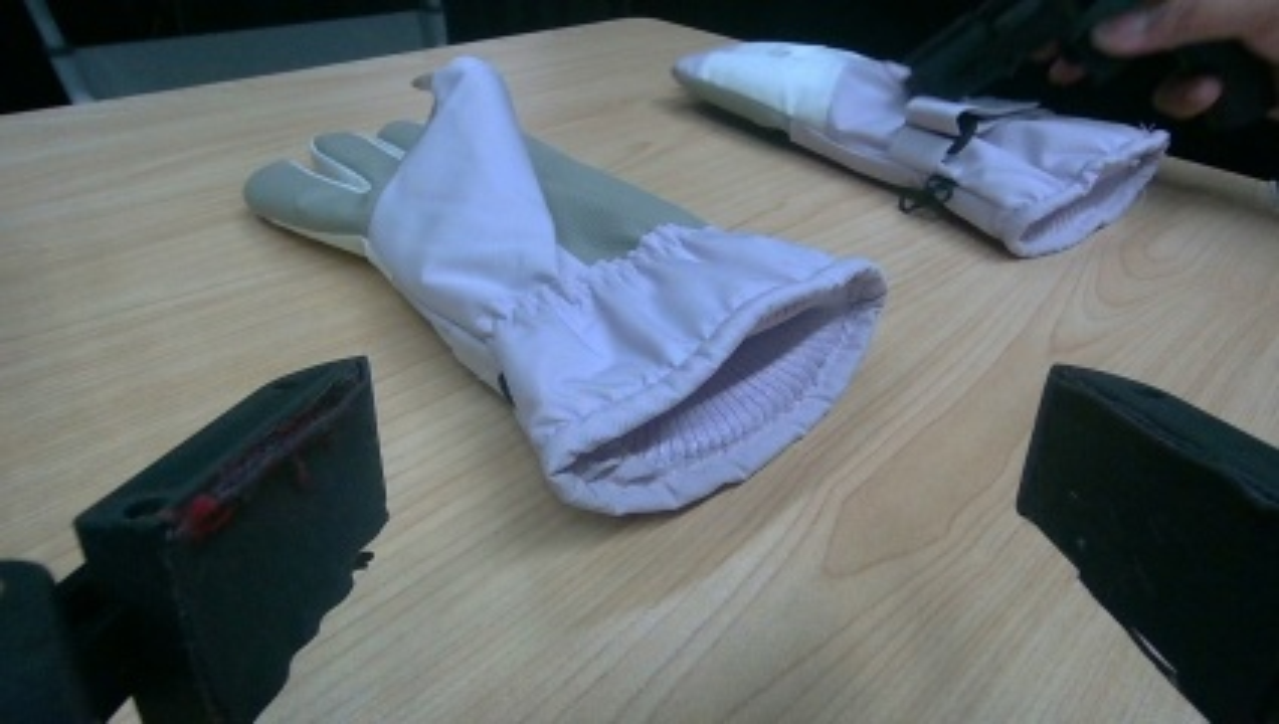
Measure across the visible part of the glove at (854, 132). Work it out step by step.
Physical size ≈ 22.4 cm
Opposite edges: (693, 91), (1128, 203)
Size in the image = √((1128 - 693)² + (203 - 91)²) = 449 px
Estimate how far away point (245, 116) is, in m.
0.372
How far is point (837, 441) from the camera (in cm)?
18.0
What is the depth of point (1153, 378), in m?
0.204
